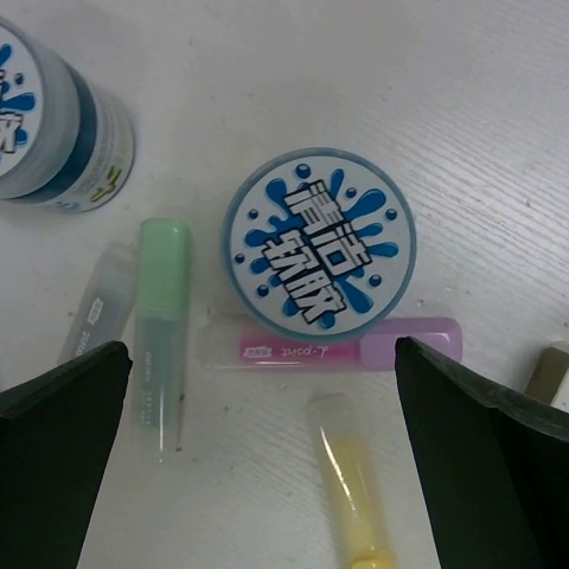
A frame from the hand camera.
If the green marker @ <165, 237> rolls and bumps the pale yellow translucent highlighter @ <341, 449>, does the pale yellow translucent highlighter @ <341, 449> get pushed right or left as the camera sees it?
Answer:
right
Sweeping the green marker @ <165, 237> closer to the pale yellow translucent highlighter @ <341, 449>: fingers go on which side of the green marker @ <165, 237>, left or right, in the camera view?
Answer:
left
